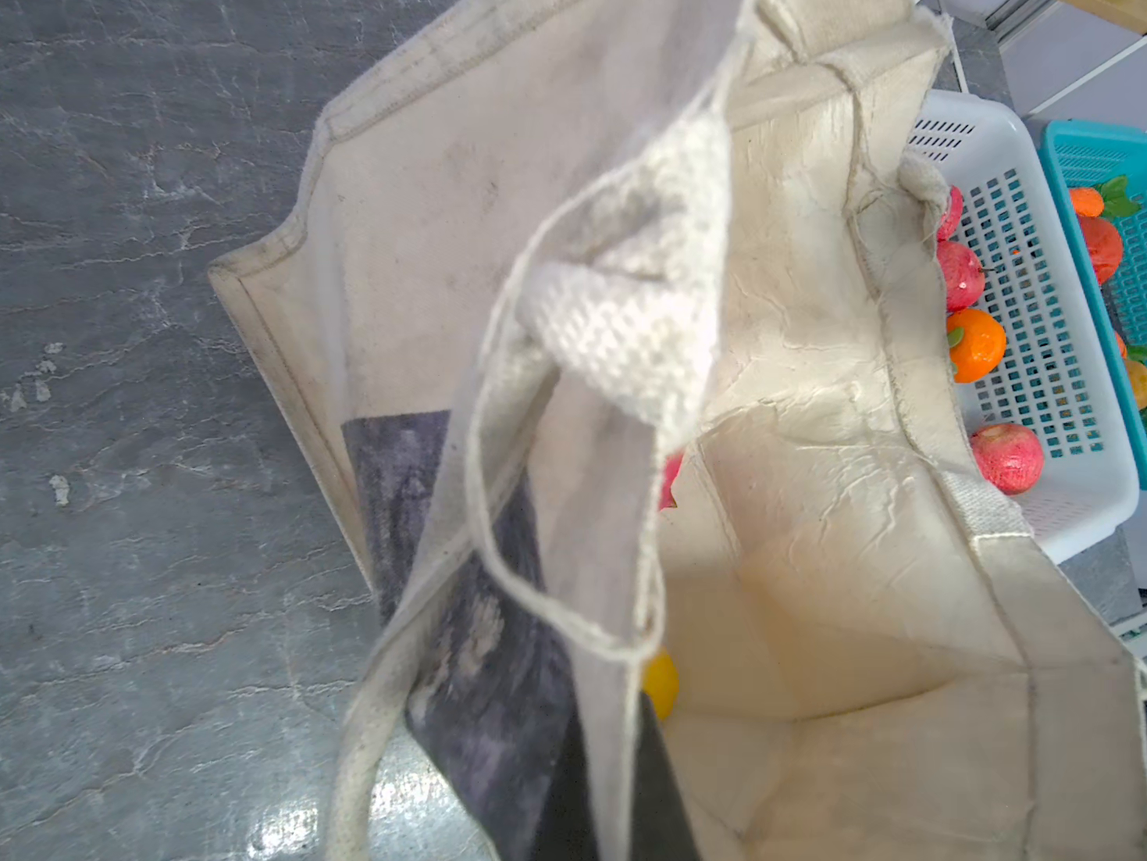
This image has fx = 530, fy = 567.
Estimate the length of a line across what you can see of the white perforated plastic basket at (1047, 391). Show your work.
True size ≈ 35.8 cm
Edge pixels: (943, 91), (1082, 549)
Size in the image = √((1082 − 943)² + (549 − 91)²) = 479 px
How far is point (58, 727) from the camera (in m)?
0.246
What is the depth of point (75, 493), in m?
0.263
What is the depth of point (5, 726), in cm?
24.0
